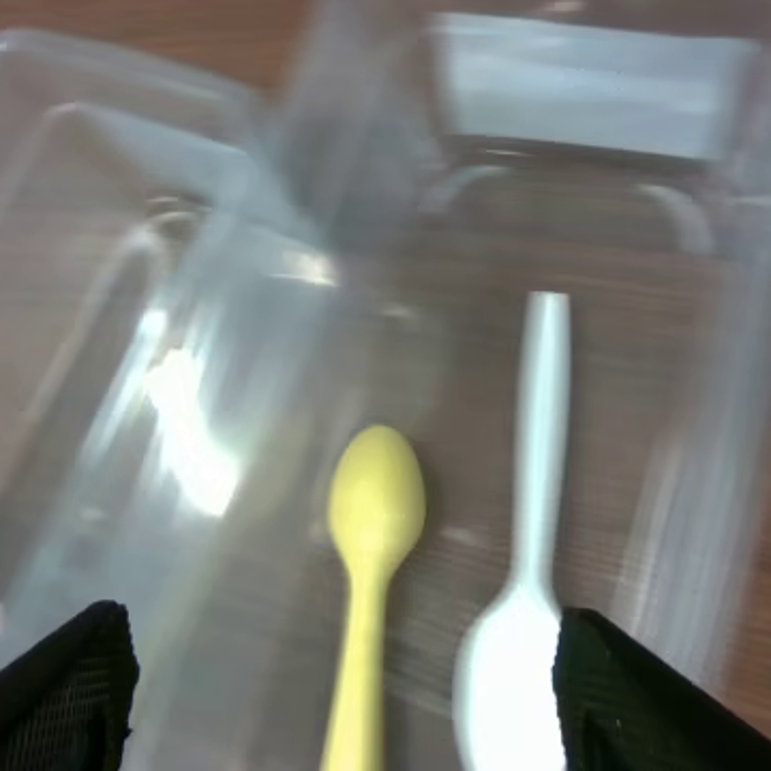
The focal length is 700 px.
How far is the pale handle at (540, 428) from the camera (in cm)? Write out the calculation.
Physical span ≈ 10.1 cm
Opposite edges: (533, 581), (548, 294)
Span in pixels = sqrt((548 - 533)^2 + (581 - 294)^2) = 287 px
Distance from the camera = focal length * physical span / span in pixels = 700 * 10.1 / 287 = 24.6 cm
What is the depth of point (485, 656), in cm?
22.3
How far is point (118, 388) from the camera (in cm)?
31.3
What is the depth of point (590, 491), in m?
0.237
